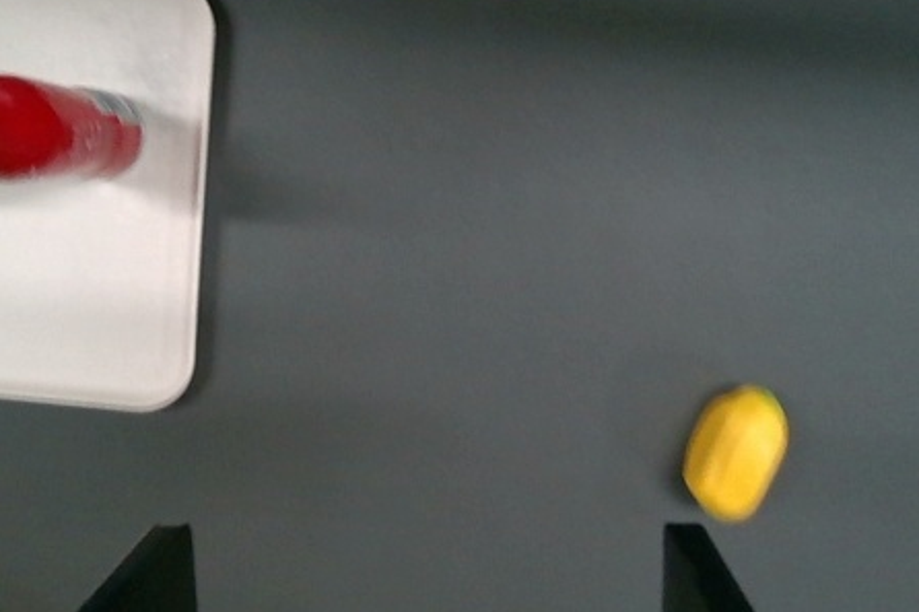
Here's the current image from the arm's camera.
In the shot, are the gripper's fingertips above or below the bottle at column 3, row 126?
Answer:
The gripper's fingertips appear below the bottle at column 3, row 126 in the shot.
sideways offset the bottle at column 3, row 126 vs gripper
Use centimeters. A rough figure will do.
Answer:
20 centimeters to the left to line up with the bottle at column 3, row 126.
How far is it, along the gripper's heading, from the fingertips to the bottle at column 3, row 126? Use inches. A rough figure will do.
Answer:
8 inches or so.
